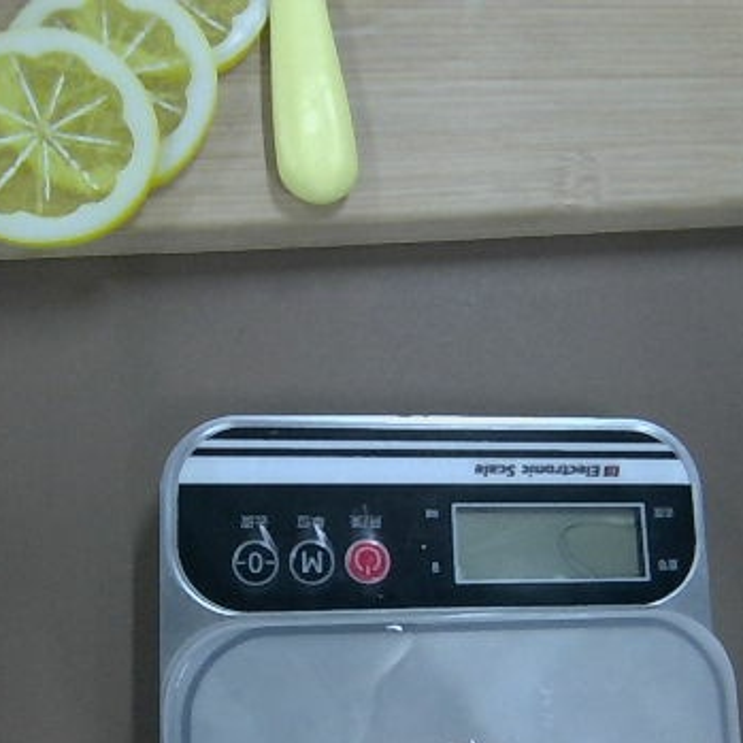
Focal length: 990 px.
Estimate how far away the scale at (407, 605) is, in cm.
24.5
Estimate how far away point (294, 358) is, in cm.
28.2
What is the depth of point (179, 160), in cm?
26.1
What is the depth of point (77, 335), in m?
0.274
